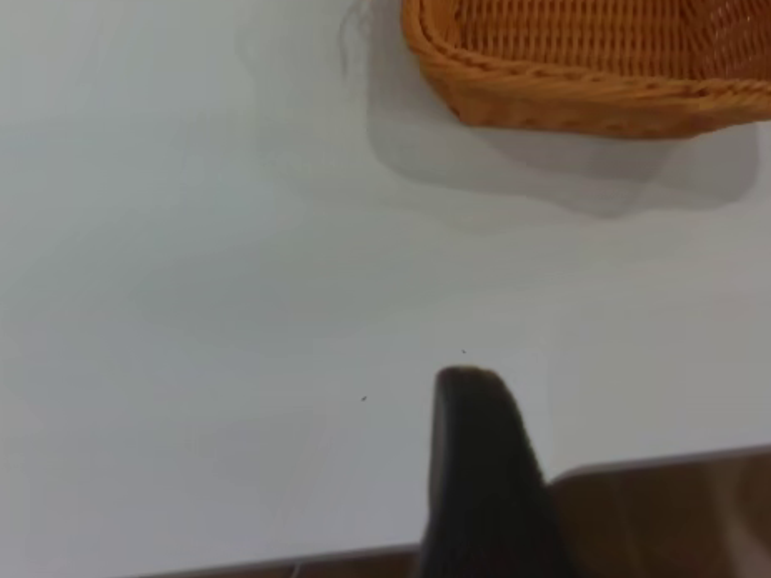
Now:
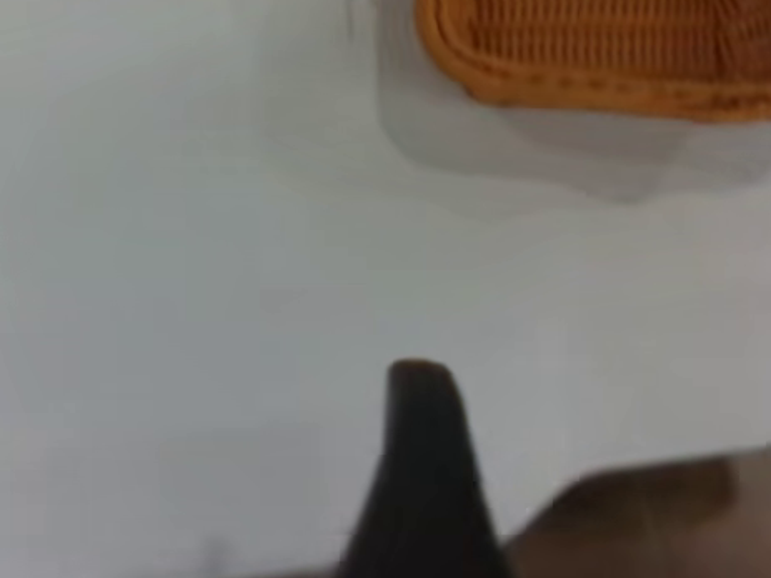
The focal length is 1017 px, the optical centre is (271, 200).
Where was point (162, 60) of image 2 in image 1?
[165, 85]
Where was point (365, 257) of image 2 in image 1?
[356, 265]
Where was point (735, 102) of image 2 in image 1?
[704, 93]
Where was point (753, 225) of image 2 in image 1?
[735, 241]
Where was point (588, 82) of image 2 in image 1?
[564, 75]
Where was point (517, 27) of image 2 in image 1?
[501, 59]
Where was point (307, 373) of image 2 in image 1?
[296, 373]
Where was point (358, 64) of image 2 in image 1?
[351, 90]
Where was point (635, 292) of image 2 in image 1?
[621, 302]
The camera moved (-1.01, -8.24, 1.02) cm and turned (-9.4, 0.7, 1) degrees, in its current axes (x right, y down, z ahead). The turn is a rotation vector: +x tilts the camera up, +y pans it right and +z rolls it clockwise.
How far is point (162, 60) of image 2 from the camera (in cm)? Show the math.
Same point in image 1: (165, 85)
Lens distortion: small
With the camera's turn undone = (165, 85) rotated by (9.4, -0.7, -1) degrees = (145, -87)
Disparity in y = -87 - 60 = -147 px
Pixels from centre = -87 - 200 = -287 px
Depth = (focal length * move down - pixels from centre * move ahead) / disparity = (1017 * (-8.24) - (-287) * 1.02) / (-147) = (-8380.08 - (-292.74)) / (-147) = -8087.34 / (-147) = 55.0 cm
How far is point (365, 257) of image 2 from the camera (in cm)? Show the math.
Same point in image 1: (356, 265)
Lens distortion: small
With the camera's turn undone = (356, 265) rotated by (9.4, -0.7, -1) degrees = (343, 96)
Disparity in y = 96 - 257 = -161 px
Pixels from centre = 96 - 200 = -104 px
Depth = (focal length * move down - pixels from centre * move ahead) / disparity = (1017 * (-8.24) - (-104) * 1.02) / (-161) = (-8380.08 - (-106.08)) / (-161) = -8274 / (-161) = 51.4 cm
